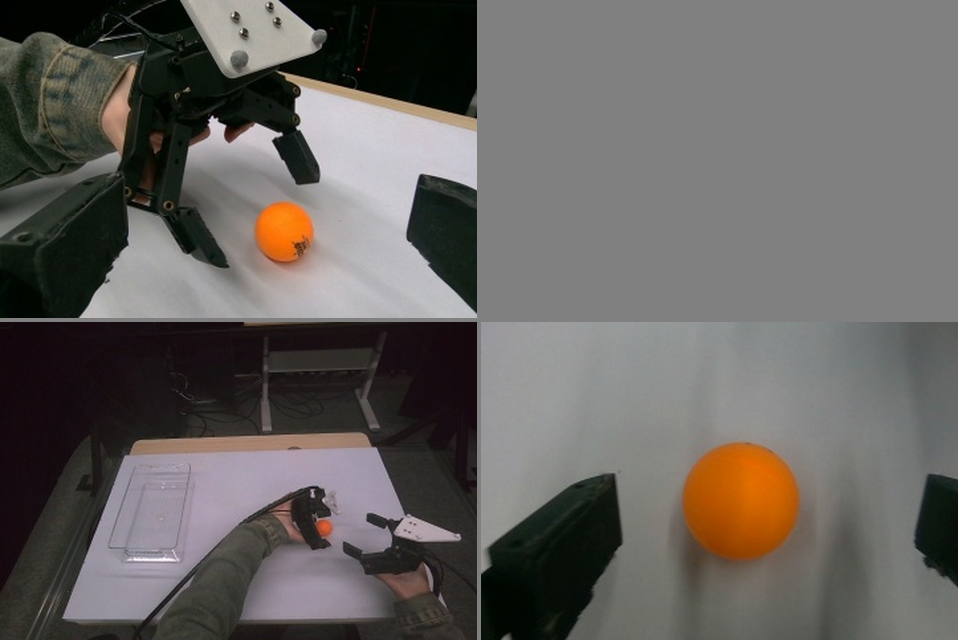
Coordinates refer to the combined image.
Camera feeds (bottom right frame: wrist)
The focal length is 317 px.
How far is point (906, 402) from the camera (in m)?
0.140
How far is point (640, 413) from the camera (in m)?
0.149
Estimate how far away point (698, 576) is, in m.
0.127
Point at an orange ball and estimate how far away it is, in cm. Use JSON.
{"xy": [741, 501], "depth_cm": 9.6}
